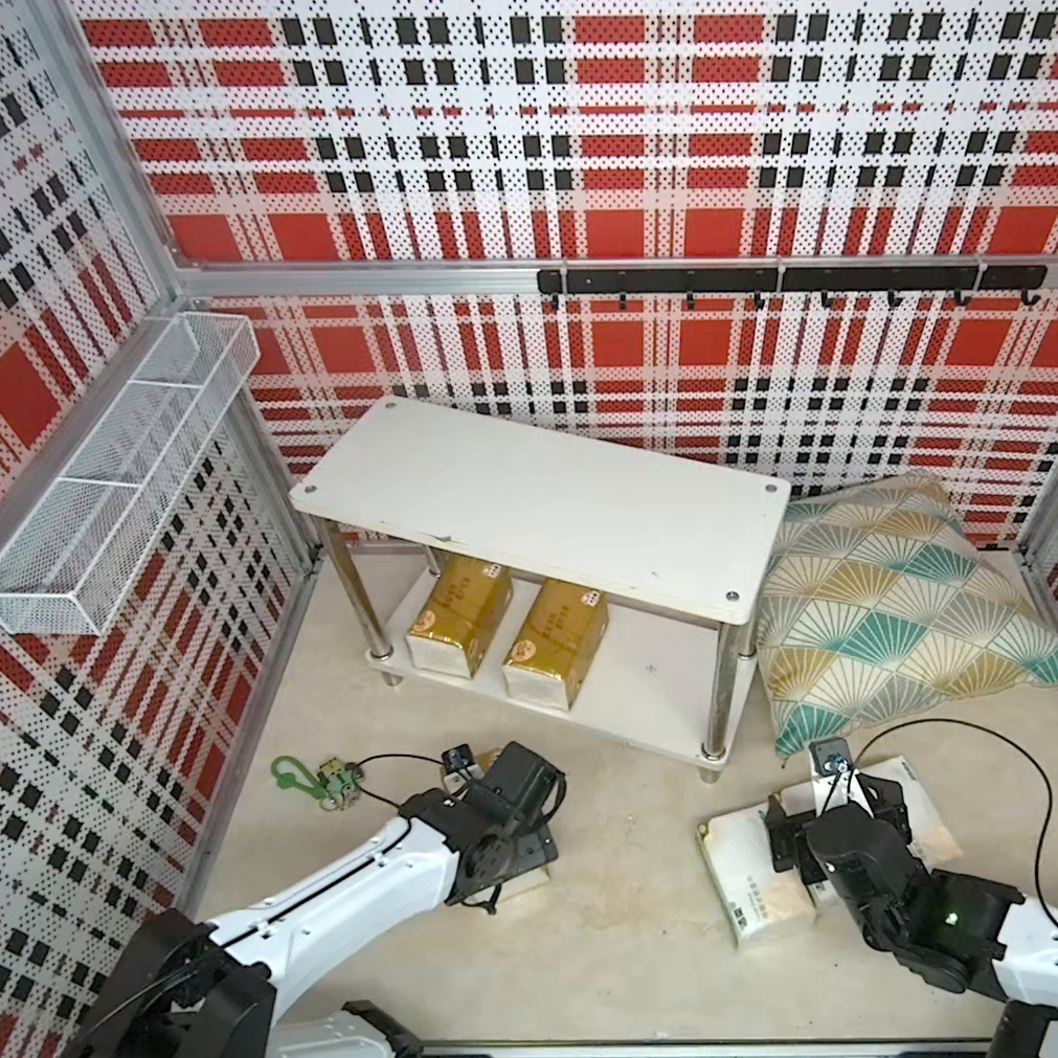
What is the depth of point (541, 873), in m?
0.909
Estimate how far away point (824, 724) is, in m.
0.901
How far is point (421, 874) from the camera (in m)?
0.556
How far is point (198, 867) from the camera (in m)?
0.954
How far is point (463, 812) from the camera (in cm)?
63.5
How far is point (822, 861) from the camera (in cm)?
62.0
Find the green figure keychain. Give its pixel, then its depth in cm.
(336, 785), 95.3 cm
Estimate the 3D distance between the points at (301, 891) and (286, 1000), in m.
0.069
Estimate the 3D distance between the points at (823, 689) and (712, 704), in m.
0.154
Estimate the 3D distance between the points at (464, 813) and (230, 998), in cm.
23.2
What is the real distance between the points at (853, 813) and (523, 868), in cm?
34.5
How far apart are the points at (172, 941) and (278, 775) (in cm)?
57.9
